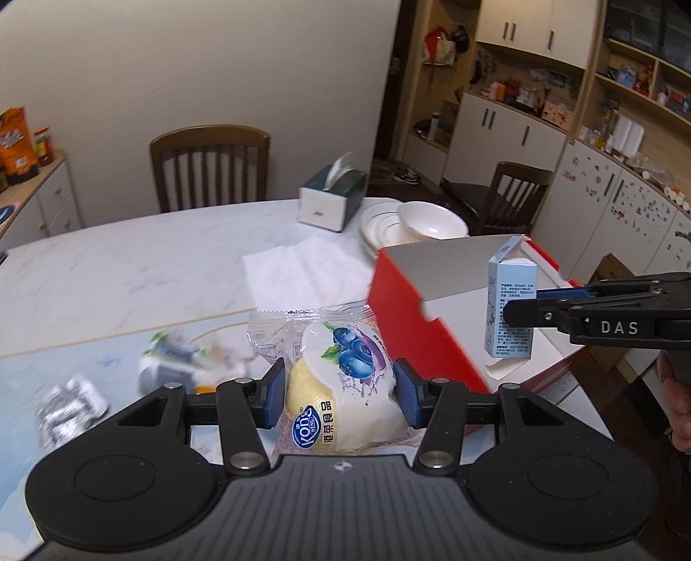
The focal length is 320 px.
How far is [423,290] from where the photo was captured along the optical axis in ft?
1.486

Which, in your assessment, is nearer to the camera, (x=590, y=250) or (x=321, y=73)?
(x=321, y=73)

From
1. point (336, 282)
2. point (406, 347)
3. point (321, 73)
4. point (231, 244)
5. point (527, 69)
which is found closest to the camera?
point (406, 347)

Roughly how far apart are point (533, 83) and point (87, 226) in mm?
2928

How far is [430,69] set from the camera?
8.125ft

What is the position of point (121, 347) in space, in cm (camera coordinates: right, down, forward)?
(-27.7, 7.5, 33.2)

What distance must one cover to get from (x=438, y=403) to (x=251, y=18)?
1.248 metres

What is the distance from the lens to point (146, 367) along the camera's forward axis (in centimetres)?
27.9

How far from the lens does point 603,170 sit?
1299mm

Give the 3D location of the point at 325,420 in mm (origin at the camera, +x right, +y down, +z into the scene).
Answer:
(-7, 51, 116)

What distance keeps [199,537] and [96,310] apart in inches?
18.36

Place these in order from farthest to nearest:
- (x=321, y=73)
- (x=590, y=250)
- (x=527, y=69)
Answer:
(x=527, y=69) → (x=590, y=250) → (x=321, y=73)

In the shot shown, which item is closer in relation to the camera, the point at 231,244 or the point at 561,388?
the point at 561,388

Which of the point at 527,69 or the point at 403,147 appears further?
the point at 403,147

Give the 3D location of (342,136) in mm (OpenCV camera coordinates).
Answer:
(-1, -639, 1265)

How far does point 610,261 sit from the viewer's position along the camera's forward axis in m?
1.278

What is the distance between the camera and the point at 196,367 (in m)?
0.276

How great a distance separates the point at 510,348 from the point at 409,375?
128mm

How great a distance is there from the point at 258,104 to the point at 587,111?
73.27 inches

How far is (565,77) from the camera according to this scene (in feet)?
5.027

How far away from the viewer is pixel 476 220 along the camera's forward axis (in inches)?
60.29

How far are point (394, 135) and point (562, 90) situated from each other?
1777 mm

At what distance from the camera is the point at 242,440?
67mm
